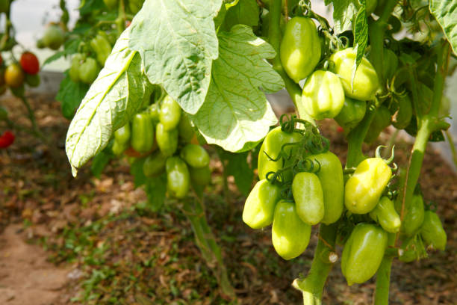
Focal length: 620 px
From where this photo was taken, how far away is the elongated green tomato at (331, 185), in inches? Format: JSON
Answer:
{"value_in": 23.8}
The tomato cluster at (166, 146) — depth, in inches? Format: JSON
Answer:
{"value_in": 35.1}
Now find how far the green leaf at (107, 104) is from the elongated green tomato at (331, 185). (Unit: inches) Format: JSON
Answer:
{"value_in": 9.2}
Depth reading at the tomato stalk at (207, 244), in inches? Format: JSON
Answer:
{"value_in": 42.5}
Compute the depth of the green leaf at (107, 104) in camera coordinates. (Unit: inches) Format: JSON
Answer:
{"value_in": 24.2}
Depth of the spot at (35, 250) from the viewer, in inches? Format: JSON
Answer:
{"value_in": 55.6}
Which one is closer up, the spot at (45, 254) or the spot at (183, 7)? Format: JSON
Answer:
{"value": "spot at (183, 7)"}
